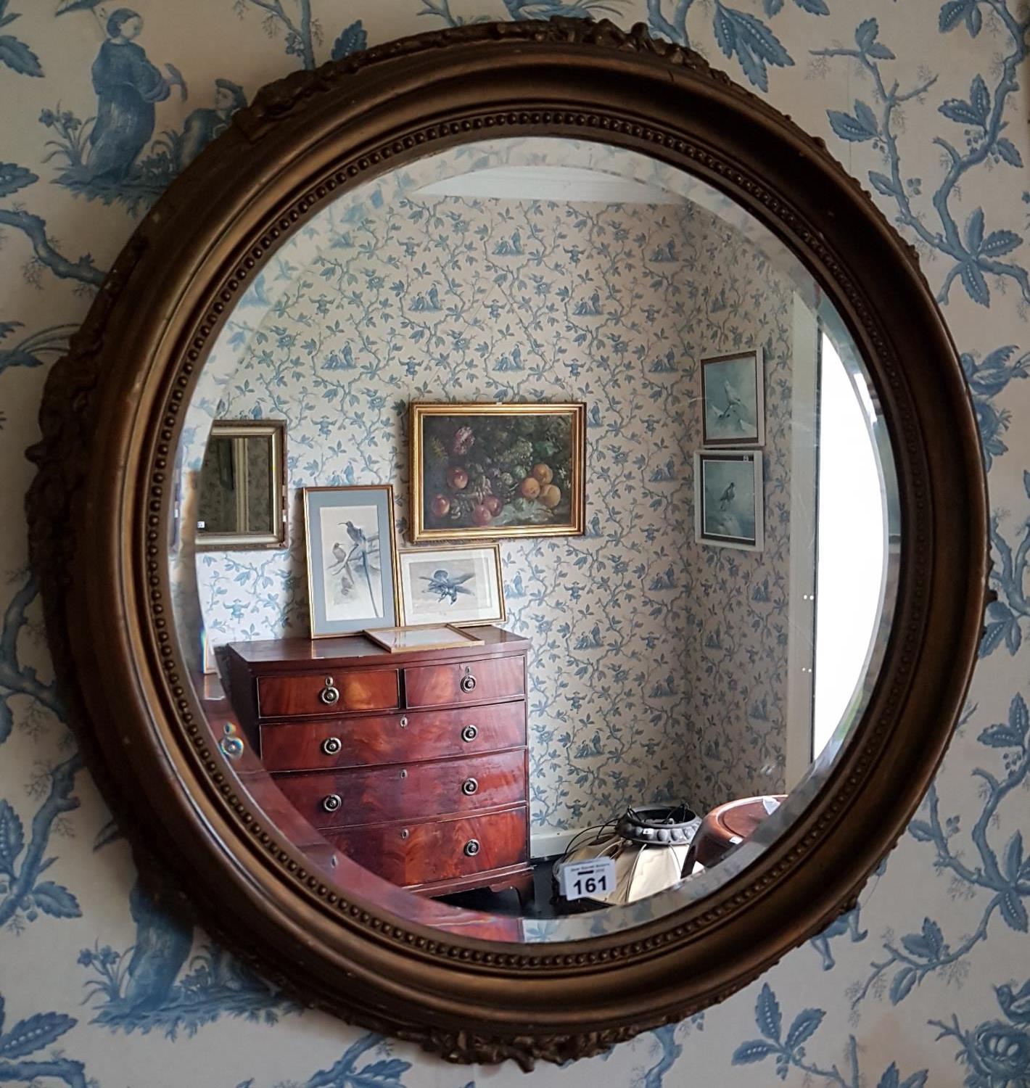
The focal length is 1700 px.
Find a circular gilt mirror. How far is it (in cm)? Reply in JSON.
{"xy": [511, 537], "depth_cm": 113.2}
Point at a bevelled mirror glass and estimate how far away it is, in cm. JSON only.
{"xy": [562, 507], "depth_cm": 114.9}
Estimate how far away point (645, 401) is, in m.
1.160
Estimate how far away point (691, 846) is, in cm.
119.8
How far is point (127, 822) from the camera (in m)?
1.072
